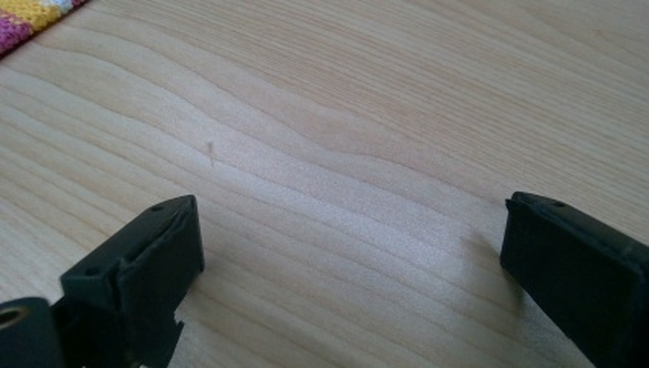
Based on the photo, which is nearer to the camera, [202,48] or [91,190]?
[91,190]

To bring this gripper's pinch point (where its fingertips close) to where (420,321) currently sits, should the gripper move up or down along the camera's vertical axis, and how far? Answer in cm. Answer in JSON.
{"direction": "down", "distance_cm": 3.2}

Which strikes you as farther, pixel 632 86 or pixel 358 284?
pixel 632 86

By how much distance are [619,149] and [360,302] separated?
11.1 cm

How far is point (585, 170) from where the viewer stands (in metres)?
0.12

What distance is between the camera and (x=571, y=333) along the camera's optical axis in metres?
0.07

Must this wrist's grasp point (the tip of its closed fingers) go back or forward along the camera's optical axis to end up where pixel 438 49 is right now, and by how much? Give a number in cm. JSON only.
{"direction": "forward", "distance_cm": 3.1}

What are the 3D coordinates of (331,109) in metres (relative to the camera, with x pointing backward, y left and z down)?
(-0.128, -0.003, -0.028)

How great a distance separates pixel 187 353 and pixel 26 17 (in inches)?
6.28

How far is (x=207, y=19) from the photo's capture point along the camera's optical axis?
151 millimetres

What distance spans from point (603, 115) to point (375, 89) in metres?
0.09

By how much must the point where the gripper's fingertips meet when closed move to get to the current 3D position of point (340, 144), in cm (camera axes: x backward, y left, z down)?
(-0.8, 0.3, -2.0)

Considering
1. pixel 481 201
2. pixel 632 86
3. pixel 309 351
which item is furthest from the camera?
pixel 632 86

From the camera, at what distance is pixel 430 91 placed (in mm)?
132

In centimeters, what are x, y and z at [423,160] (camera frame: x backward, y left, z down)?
(-11.7, -3.5, -0.8)

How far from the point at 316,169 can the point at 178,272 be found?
0.188ft

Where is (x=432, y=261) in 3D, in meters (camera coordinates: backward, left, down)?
(-0.101, -0.033, 0.024)

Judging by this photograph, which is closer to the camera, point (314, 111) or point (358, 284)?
point (358, 284)

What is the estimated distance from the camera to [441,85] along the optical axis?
134 millimetres

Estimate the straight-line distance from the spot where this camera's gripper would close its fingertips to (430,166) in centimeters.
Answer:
3.1

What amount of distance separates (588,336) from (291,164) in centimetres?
8.9

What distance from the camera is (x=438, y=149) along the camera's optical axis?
0.12 m

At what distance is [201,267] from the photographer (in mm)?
95

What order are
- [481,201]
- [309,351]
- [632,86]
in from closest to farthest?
[309,351] → [481,201] → [632,86]

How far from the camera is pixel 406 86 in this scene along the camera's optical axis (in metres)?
0.13

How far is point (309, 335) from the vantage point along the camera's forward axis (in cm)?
9.1

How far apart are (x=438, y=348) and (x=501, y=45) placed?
5.07 inches
